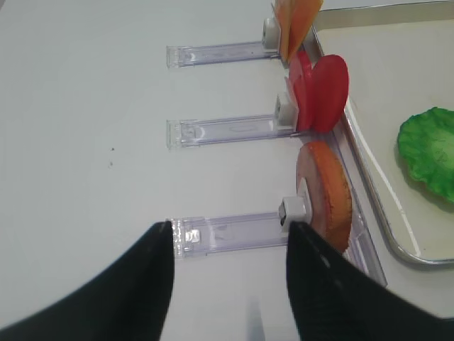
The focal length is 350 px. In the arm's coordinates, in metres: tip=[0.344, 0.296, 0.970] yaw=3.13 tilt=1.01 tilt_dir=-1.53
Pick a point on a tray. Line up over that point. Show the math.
Tray: pixel (396, 47)
Spot straight below the gripper: (246, 334)
Error right in the image: about 0.209 m
Error up in the image: about 0.336 m
Image right, in the arm's axes = (cos(yaw), sin(yaw)) = (cos(3.13), sin(3.13)) = (-1.000, 0.012)
Image up, in the arm's axes = (-sin(yaw), cos(yaw)) = (-0.012, -1.000)
Move = error right * image right + error up * image up = 0.209 * (-1.000, 0.012) + 0.336 * (-0.012, -1.000) = (-0.213, -0.333) m
New position = tip + move = (0.344, 0.296) + (-0.213, -0.333) = (0.131, -0.037) m
Length of the move = sqrt((-0.213)^2 + (-0.333)^2) = 0.395 m
Already lined up (within 0.02 m)? 0.395 >= 0.02, so no
